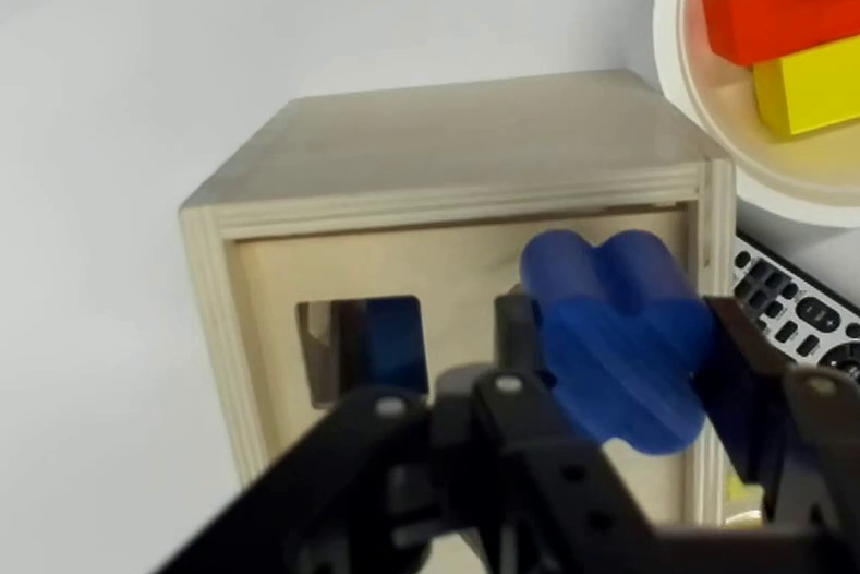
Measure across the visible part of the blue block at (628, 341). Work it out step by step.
Physical span ≈ 4.8 cm
Edges: (601, 246), (661, 454)
Apparent span = sqrt((661 - 601)^2 + (454 - 246)^2) = 216 px
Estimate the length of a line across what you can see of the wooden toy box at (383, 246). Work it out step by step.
Physical span ≈ 14.4 cm
Edges: (202, 318), (694, 125)
Apparent span = sqrt((694 - 202)^2 + (318 - 125)^2) = 529 px
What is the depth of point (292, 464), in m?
0.105
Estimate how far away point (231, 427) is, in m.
0.222
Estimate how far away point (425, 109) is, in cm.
28.2
